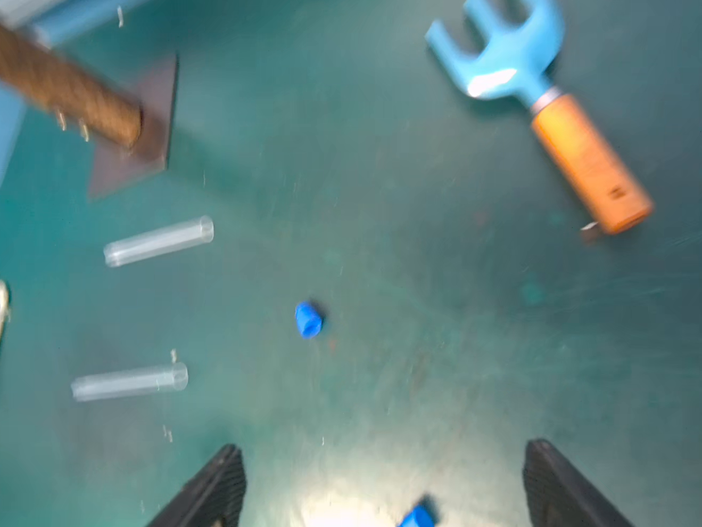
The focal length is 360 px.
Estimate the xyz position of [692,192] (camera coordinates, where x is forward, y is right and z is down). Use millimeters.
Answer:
(185, 189, -37)

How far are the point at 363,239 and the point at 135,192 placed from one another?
0.308m

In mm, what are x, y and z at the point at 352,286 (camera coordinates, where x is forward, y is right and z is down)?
(270, 2, 16)

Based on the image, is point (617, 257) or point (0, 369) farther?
point (0, 369)

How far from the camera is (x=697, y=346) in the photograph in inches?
6.66

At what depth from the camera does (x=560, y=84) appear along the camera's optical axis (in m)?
0.233

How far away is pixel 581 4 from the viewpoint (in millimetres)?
238

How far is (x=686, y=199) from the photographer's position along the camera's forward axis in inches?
7.30

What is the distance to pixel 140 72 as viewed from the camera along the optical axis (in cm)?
49.7

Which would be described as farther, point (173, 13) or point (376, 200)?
point (173, 13)

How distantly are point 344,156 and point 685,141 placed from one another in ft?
0.746

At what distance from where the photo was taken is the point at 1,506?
405 millimetres

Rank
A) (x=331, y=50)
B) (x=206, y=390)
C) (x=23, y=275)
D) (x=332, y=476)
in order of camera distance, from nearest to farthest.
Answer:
(x=332, y=476), (x=206, y=390), (x=331, y=50), (x=23, y=275)

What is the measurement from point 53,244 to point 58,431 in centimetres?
22.5

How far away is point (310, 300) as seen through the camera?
285mm

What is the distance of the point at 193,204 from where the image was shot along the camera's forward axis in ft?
1.246

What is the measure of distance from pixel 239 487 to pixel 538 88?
0.254 m

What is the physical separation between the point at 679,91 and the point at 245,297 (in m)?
0.332

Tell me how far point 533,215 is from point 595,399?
0.344ft

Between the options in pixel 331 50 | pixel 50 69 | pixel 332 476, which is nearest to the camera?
pixel 332 476

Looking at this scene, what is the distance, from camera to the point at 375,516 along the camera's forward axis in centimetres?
22.3

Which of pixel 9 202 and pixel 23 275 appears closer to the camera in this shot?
pixel 23 275

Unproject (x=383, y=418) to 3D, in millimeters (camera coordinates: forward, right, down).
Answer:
(235, 23, 95)
